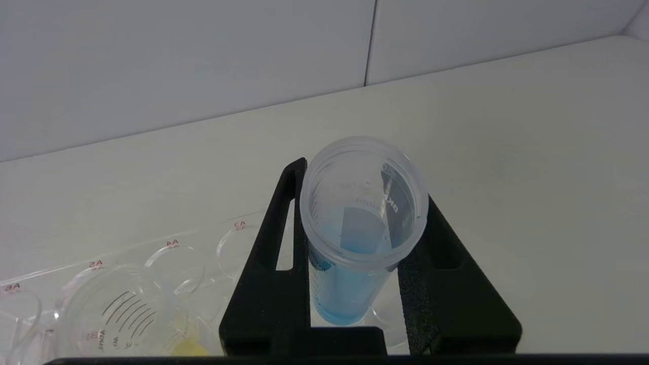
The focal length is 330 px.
1. Which one's nearer, the spot at pixel 257,77 or the spot at pixel 196,217?
spot at pixel 196,217
2. Which one's nearer, the spot at pixel 97,178 or the spot at pixel 617,61?
spot at pixel 97,178
3. Which one's nearer, the spot at pixel 562,202 or the spot at pixel 138,260?
spot at pixel 138,260
4. Report the depth value at the spot at pixel 56,322. Give it in centimeters.
21
5. What is the direct line distance between the spot at pixel 196,217 and the spot at pixel 97,178 in centimeters?
11
